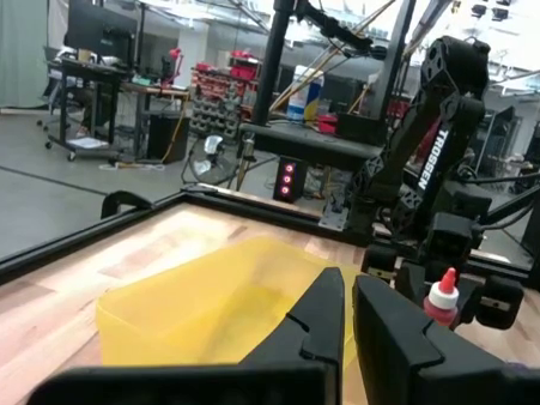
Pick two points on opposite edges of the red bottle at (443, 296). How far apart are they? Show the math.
True size ~ 2.8 cm
Edge pixels: (429, 295), (458, 297)
Size in pixels = sqrt((458 - 429)**2 + (297 - 295)**2) = 29 px
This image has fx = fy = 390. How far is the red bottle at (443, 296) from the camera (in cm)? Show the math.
Distance = focal length * true size / size in pixels = 390 * 2.8 / 29 = 37.7 cm
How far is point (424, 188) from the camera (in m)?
0.561
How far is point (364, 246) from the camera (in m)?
0.899
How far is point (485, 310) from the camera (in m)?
0.468
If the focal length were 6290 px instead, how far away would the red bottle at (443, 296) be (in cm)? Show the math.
Distance = focal length * true size / size in pixels = 6290 * 2.8 / 29 = 607.3 cm
